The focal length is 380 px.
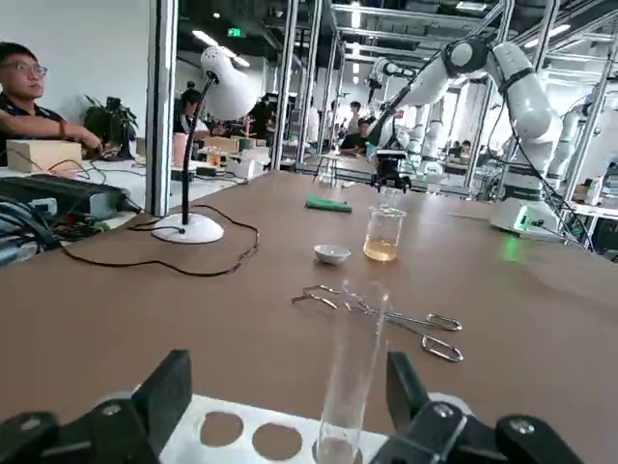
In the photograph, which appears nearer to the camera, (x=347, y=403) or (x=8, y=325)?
(x=347, y=403)

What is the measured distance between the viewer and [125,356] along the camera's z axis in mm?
363

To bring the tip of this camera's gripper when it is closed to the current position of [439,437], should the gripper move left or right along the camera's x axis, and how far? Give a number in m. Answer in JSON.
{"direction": "right", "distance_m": 0.038}

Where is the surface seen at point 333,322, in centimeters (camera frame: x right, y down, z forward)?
(3.0, 11.0, 48.7)

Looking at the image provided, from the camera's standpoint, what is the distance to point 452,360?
432 millimetres

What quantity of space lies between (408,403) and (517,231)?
126.7 centimetres

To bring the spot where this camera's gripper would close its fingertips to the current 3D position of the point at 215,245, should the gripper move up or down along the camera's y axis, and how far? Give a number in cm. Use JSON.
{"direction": "up", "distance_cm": 3.6}

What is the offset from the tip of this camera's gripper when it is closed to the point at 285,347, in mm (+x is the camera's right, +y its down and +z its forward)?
(-20, 72, 260)

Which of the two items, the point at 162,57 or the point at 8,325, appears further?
the point at 162,57

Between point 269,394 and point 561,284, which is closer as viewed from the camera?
point 269,394

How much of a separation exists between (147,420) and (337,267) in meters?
0.591

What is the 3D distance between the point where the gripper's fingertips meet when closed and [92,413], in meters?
0.076

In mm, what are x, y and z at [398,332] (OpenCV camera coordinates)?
(113, 122, 484)

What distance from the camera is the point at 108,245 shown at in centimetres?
64.7

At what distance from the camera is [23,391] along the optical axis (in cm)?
30.3

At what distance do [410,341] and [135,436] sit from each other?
1.391 feet

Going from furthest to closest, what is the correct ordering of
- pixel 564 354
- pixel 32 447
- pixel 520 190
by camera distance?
pixel 520 190
pixel 564 354
pixel 32 447

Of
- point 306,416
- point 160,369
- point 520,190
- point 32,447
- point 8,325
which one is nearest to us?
point 32,447

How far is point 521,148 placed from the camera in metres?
1.175

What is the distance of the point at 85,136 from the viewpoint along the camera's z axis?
4.992ft

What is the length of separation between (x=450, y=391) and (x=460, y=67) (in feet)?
3.743

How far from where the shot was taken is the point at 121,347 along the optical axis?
0.376 metres

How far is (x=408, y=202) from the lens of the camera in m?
1.564

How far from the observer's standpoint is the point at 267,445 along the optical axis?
0.558 feet

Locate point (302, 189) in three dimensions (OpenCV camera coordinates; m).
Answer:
(-0.032, -0.191, 1.513)

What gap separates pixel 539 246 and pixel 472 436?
117.9 centimetres

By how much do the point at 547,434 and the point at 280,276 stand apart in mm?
532
